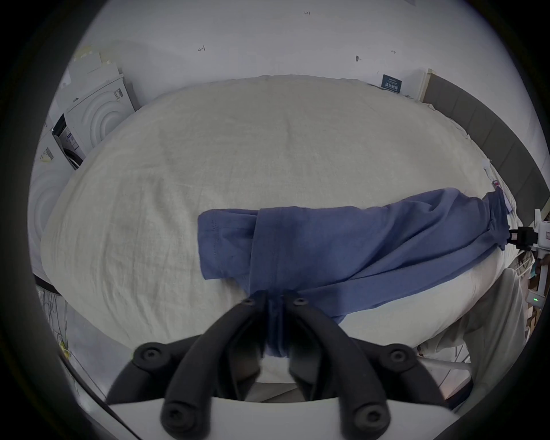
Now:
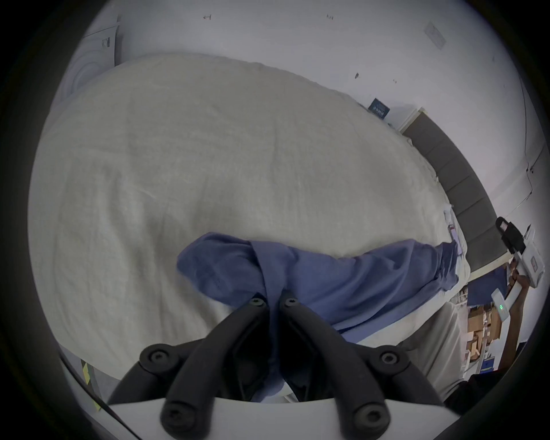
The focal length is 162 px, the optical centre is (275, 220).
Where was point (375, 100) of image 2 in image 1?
[385, 76]
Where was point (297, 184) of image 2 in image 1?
[313, 155]
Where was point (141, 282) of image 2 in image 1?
[179, 247]
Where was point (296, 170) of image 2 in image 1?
[311, 145]
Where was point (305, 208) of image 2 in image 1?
[324, 171]
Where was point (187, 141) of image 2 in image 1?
[213, 145]
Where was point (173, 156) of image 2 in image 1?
[204, 157]
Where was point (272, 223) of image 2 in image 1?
[293, 187]
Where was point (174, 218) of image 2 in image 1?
[207, 197]
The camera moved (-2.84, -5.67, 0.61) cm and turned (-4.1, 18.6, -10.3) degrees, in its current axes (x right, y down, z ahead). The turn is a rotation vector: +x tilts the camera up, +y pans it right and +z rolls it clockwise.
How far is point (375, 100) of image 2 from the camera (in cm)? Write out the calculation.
In image 1: (385, 76)
Lens distortion: too large to triangulate
Depth: about 82.4 cm
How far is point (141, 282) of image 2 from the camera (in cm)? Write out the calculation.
In image 1: (179, 247)
Lens distortion: too large to triangulate
Depth: about 10.3 cm
